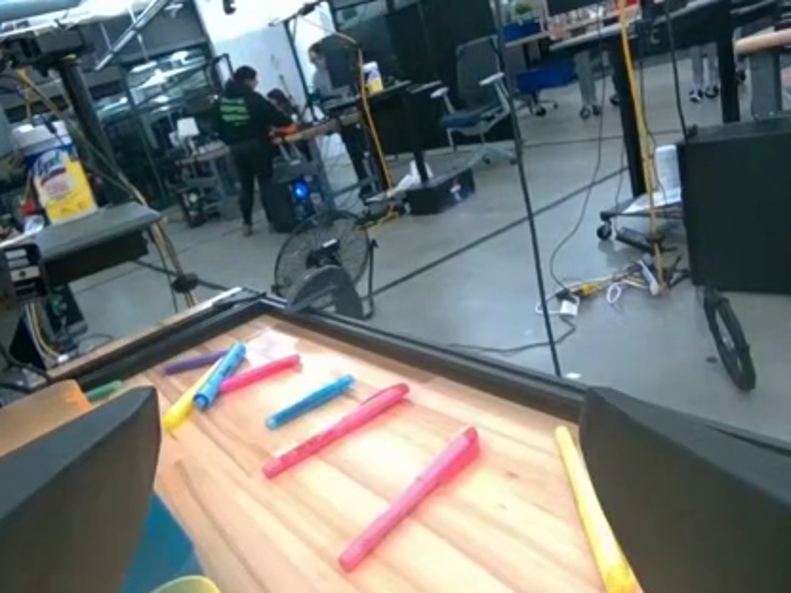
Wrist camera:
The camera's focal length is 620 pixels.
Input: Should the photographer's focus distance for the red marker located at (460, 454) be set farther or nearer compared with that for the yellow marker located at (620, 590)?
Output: farther
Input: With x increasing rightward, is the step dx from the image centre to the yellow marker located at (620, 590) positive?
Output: yes
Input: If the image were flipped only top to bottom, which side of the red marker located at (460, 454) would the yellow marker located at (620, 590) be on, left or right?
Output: right
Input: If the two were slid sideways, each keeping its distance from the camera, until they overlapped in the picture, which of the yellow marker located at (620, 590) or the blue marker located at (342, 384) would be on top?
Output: the yellow marker
